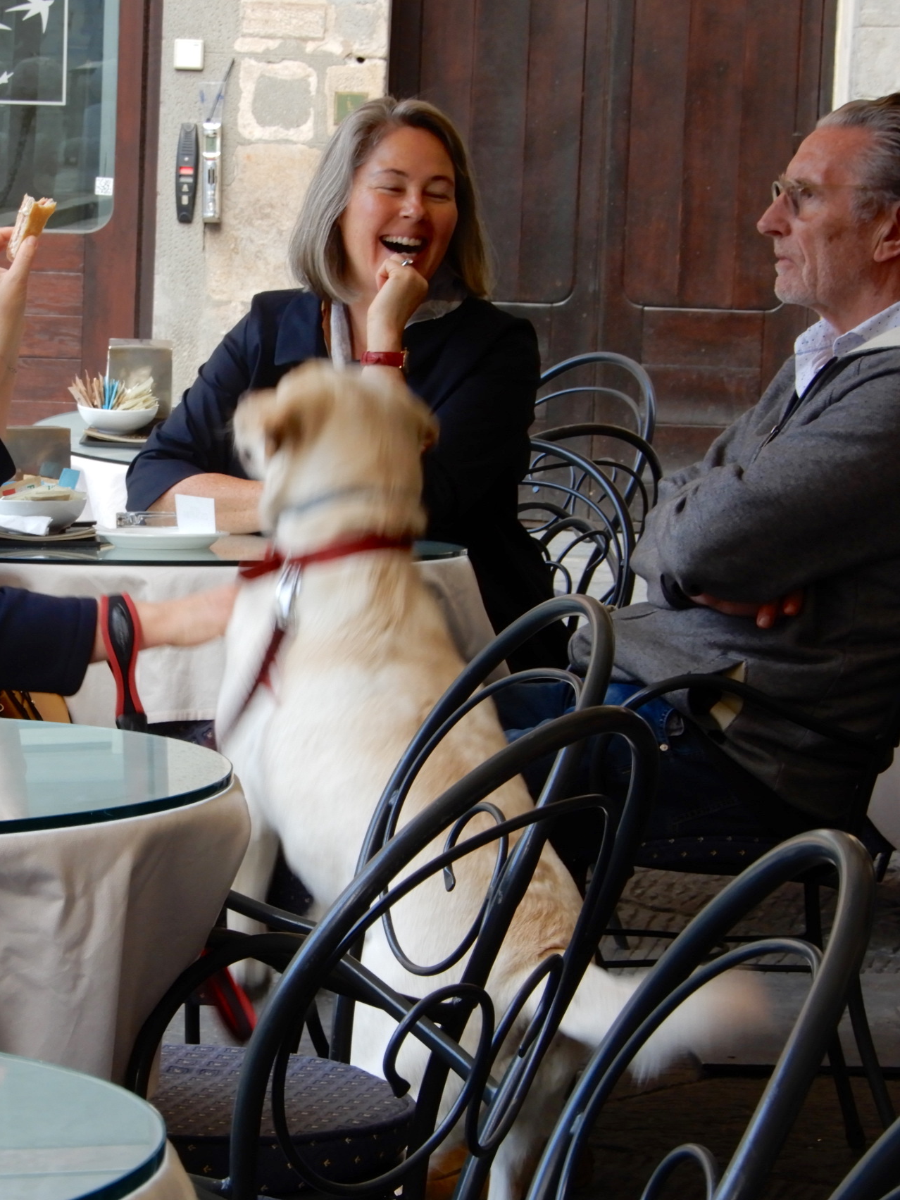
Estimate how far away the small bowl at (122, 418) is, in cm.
647.5
